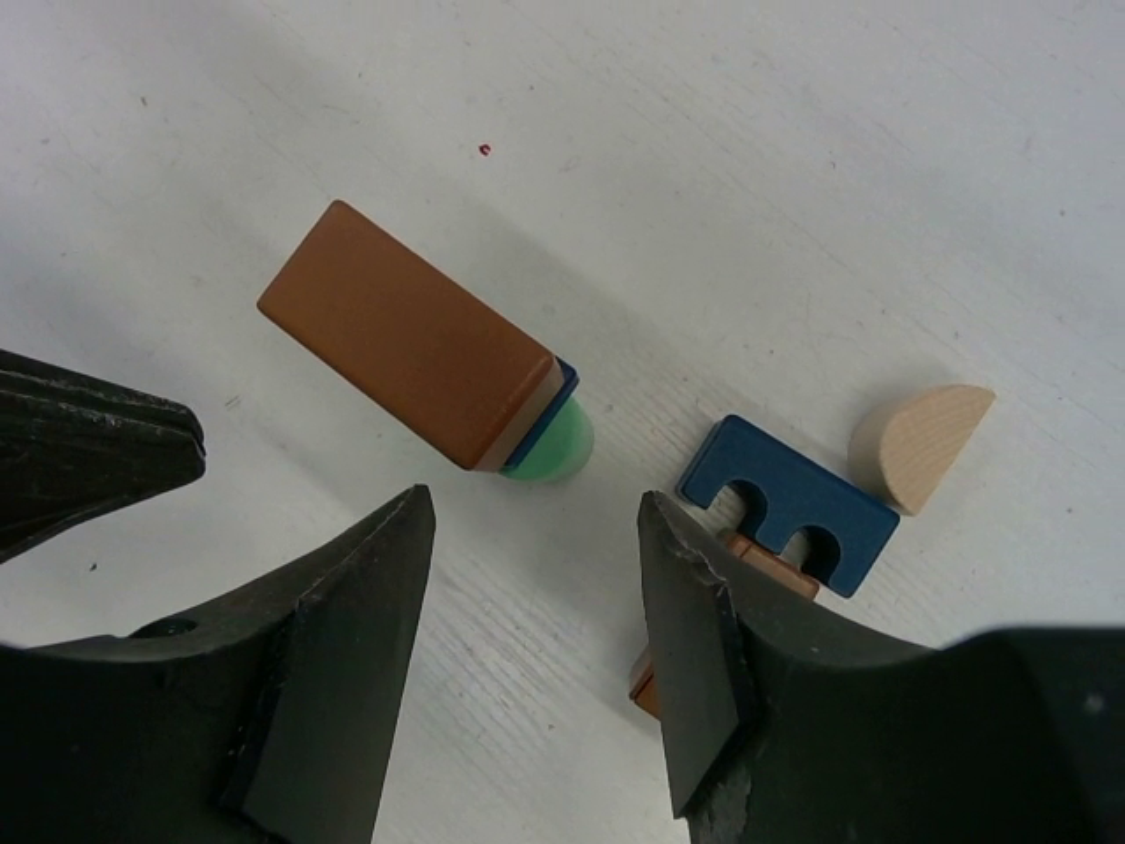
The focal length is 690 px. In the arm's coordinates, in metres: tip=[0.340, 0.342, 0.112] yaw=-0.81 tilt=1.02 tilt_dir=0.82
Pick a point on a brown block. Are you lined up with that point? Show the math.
Brown block: at (384, 317)
Going straight down, the gripper lands at: (570, 514)
Offset right in the image: about -0.029 m
Offset up in the image: about 0.039 m
Image right, in the arm's axes = (cos(yaw), sin(yaw)) = (cos(-0.81), sin(-0.81)) = (0.689, -0.724)
Image up, in the arm's axes = (-sin(yaw), cos(yaw)) = (0.724, 0.689)
Move = offset right * image right + offset up * image up = -0.029 * (0.689, -0.724) + 0.039 * (0.724, 0.689) = (0.008, 0.048) m
Goal = tip + move = (0.340, 0.342) + (0.008, 0.048) = (0.348, 0.390) m
Distance to move = sqrt(0.008^2 + 0.048^2) = 0.049 m
Lined up (within 0.02 m)? 0.049 >= 0.02, so no
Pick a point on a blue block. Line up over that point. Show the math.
Blue block: at (791, 496)
Going straight down, the gripper lands at: (570, 514)
Offset right in the image: about 0.068 m
Offset up in the image: about 0.005 m
Image right, in the arm's axes = (cos(yaw), sin(yaw)) = (cos(-0.81), sin(-0.81)) = (0.689, -0.724)
Image up, in the arm's axes = (-sin(yaw), cos(yaw)) = (0.724, 0.689)
Move = offset right * image right + offset up * image up = 0.068 * (0.689, -0.724) + 0.005 * (0.724, 0.689) = (0.050, -0.046) m
Goal = tip + move = (0.340, 0.342) + (0.050, -0.046) = (0.390, 0.296) m
Distance to move = sqrt(0.050^2 + (-0.046)^2) = 0.068 m
Lined up before the move (within 0.02 m)? 0.068 >= 0.02, so no
